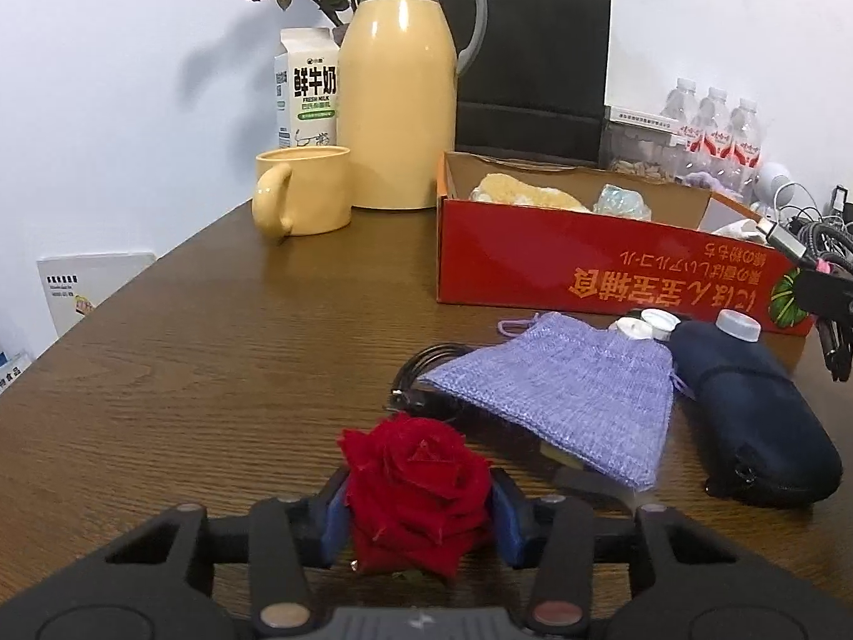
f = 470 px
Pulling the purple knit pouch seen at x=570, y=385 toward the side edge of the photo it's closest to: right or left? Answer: Right
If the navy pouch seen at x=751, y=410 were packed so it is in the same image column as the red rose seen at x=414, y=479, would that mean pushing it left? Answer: Yes
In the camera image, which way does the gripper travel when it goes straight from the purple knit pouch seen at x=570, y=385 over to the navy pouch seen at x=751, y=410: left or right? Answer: Right
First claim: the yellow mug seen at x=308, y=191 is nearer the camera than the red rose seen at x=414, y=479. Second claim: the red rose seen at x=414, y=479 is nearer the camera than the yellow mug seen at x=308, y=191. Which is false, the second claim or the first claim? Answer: The first claim
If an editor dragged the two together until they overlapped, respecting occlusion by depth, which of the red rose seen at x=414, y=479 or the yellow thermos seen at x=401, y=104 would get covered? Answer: The yellow thermos
